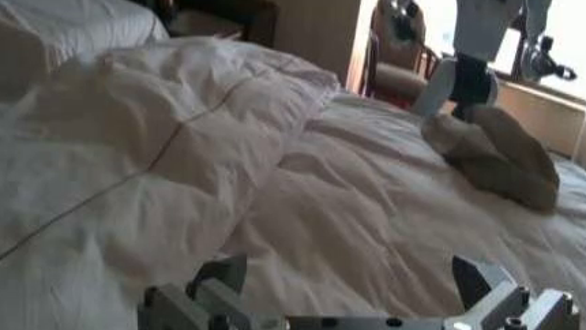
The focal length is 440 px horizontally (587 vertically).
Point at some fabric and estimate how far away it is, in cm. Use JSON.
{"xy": [491, 149], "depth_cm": 135.4}
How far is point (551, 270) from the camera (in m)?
0.894
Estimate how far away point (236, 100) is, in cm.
109.5
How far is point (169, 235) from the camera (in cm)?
62.3
